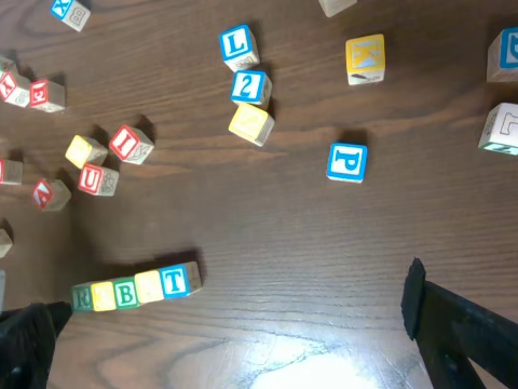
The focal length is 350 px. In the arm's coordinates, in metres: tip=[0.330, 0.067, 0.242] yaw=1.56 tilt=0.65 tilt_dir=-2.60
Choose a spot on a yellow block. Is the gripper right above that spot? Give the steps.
Yellow block: at (148, 280)
Spot straight below the gripper: (320, 258)
Offset right in the image ≈ -0.169 m
Offset up in the image ≈ -0.026 m
Image right, in the arm's axes = (cos(yaw), sin(yaw)) = (cos(1.56), sin(1.56)) = (0.011, 1.000)
Image up, in the arm's axes = (-sin(yaw), cos(yaw)) = (-1.000, 0.011)
Move = offset right × image right + offset up × image up = -0.169 × (0.011, 1.000) + (-0.026) × (-1.000, 0.011) = (0.024, -0.169) m
New position = tip + move = (0.330, 0.067) + (0.024, -0.169) = (0.354, -0.102) m
Distance to move = √(0.024² + (-0.169)²) = 0.171 m
Lined up (within 0.02 m)? 0.171 ≥ 0.02, so no
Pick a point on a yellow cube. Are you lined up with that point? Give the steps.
Yellow cube: at (366, 55)
Spot straight below the gripper: (320, 258)
Offset right in the image ≈ 0.046 m
Offset up in the image ≈ 0.173 m
Image right, in the arm's axes = (cos(yaw), sin(yaw)) = (cos(1.56), sin(1.56)) = (0.011, 1.000)
Image up, in the arm's axes = (-sin(yaw), cos(yaw)) = (-1.000, 0.011)
Move = offset right × image right + offset up × image up = 0.046 × (0.011, 1.000) + 0.173 × (-1.000, 0.011) = (-0.172, 0.048) m
New position = tip + move = (0.330, 0.067) + (-0.172, 0.048) = (0.158, 0.115) m
Distance to move = √((-0.172)² + 0.048²) = 0.179 m
Lined up (within 0.02 m)? 0.179 ≥ 0.02, so no
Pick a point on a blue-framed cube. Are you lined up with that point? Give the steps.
Blue-framed cube: at (346, 165)
Spot straight below the gripper: (320, 258)
Offset right in the image ≈ 0.027 m
Offset up in the image ≈ 0.080 m
Image right, in the arm's axes = (cos(yaw), sin(yaw)) = (cos(1.56), sin(1.56)) = (0.011, 1.000)
Image up, in the arm's axes = (-sin(yaw), cos(yaw)) = (-1.000, 0.011)
Move = offset right × image right + offset up × image up = 0.027 × (0.011, 1.000) + 0.080 × (-1.000, 0.011) = (-0.080, 0.028) m
New position = tip + move = (0.330, 0.067) + (-0.080, 0.028) = (0.250, 0.095) m
Distance to move = √((-0.080)² + 0.028²) = 0.085 m
Lined up (within 0.02 m)? 0.085 ≥ 0.02, so no
